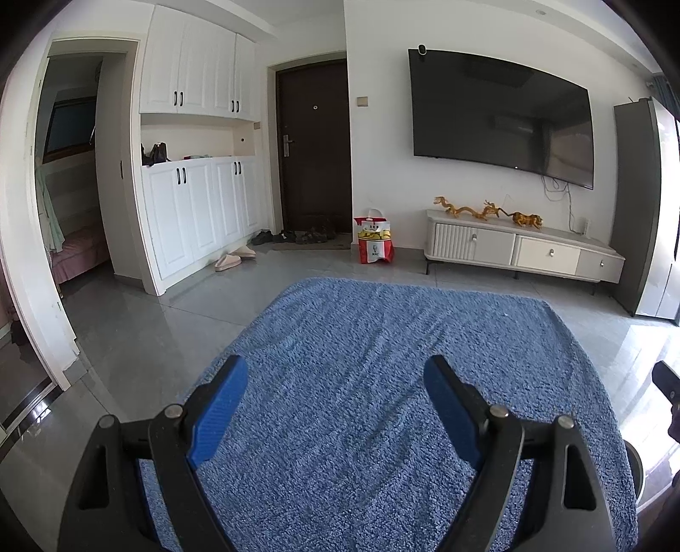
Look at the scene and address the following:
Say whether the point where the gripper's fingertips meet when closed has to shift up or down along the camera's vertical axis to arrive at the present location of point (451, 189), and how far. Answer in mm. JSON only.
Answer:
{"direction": "up", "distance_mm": 745}

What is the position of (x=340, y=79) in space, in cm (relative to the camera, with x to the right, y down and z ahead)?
(4.0, -211.4, 204.7)

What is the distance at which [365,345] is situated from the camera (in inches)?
15.11

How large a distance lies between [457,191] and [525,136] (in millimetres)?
742

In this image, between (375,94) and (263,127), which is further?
(263,127)

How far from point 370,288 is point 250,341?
266 mm

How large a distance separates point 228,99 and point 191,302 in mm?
1891

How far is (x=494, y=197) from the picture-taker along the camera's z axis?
1.596 m

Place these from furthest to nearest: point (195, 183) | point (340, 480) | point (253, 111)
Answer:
1. point (253, 111)
2. point (195, 183)
3. point (340, 480)

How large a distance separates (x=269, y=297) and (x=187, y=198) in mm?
1087

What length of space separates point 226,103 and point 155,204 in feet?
3.992

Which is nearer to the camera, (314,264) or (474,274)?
(474,274)

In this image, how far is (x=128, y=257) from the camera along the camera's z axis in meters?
1.631

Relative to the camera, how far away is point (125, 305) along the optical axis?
153.9cm

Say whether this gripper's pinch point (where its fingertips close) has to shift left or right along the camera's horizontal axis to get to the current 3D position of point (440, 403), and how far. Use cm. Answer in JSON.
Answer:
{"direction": "right", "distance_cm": 4.0}

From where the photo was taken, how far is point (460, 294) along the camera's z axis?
49.7 centimetres

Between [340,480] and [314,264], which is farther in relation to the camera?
[314,264]

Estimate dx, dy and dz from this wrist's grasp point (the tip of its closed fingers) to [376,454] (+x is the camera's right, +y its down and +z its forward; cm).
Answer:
(4.0, 13.4, 9.0)

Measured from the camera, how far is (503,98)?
1209 mm

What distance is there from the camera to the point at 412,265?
6.192 feet

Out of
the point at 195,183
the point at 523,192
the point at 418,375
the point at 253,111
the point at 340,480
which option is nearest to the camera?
the point at 340,480

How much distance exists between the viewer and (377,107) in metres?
1.616

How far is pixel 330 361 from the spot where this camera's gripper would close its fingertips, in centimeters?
23.3

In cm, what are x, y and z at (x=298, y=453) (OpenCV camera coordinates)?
(-3.8, 17.0, 22.4)

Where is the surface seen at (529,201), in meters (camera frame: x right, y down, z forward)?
(1.466, -0.650, 1.512)

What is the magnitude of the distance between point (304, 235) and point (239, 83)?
177.1cm

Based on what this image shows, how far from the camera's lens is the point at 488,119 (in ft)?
4.371
